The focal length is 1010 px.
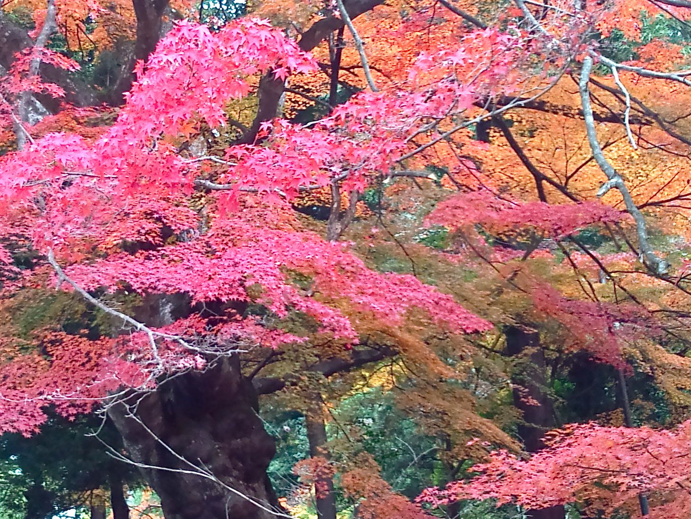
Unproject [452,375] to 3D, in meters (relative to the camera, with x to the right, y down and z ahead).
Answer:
(0.93, 1.02, 9.20)

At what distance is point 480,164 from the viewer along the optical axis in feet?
33.3

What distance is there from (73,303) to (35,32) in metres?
2.81

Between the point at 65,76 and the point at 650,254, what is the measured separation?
6438mm

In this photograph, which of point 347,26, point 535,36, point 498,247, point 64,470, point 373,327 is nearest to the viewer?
point 535,36

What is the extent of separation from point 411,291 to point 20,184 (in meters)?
2.87

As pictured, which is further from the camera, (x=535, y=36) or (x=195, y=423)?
(x=195, y=423)

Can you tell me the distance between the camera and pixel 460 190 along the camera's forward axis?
944 centimetres

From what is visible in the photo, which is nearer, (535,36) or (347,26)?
(535,36)

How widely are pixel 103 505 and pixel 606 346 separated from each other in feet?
24.7

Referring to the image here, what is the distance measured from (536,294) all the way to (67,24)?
569 centimetres

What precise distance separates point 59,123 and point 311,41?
7.24ft

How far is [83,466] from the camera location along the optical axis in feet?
38.9

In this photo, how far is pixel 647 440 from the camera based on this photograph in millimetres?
6685

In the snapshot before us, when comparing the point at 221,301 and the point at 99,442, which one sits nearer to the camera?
the point at 221,301

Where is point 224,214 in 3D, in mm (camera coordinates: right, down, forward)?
(-822, -307, 6808)

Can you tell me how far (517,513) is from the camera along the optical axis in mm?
14226

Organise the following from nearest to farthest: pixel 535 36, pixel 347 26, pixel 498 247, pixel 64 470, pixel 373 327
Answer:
pixel 535 36 < pixel 347 26 < pixel 373 327 < pixel 498 247 < pixel 64 470

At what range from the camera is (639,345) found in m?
9.43

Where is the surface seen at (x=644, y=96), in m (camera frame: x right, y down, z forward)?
(2.81, -1.56, 9.92)

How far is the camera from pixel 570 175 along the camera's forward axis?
10.2 metres

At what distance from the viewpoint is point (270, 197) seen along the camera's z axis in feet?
24.1

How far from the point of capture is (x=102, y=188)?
6.38 meters
